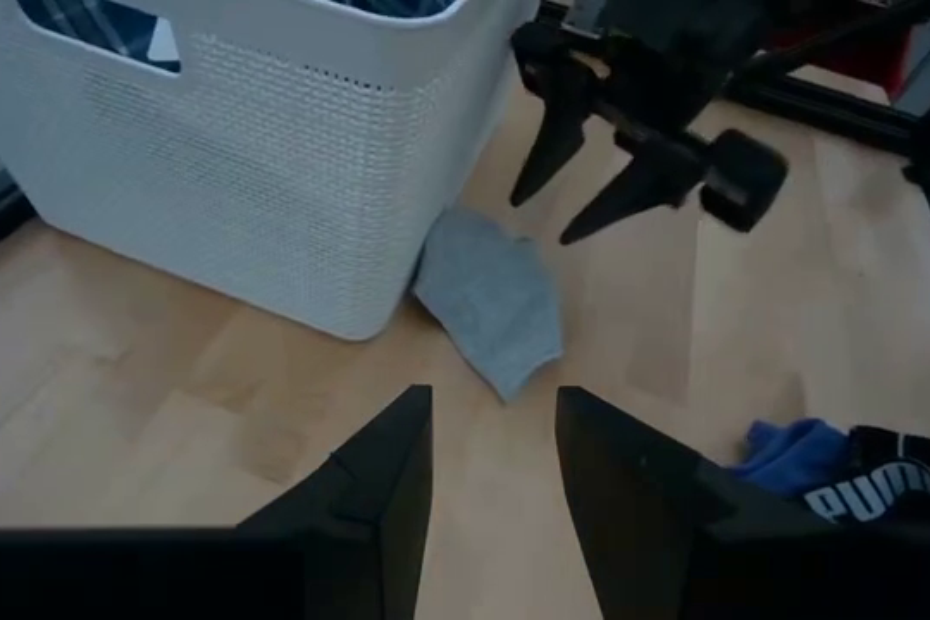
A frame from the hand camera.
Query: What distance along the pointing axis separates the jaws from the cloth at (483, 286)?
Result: 262 mm
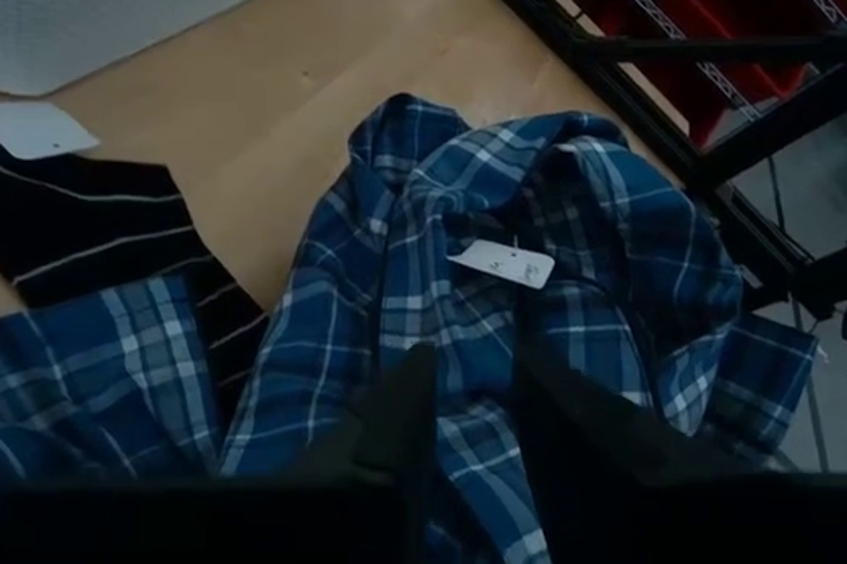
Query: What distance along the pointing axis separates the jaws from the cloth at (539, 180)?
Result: 160 mm
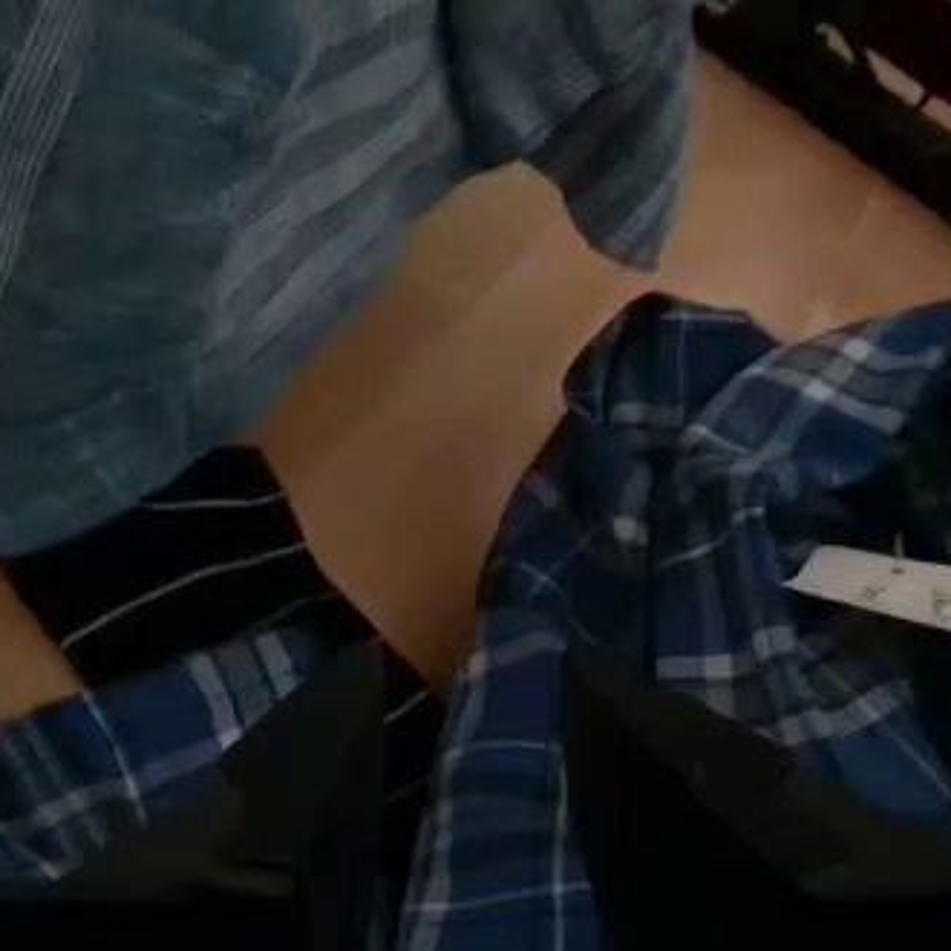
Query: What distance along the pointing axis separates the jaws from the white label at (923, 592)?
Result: 83 mm
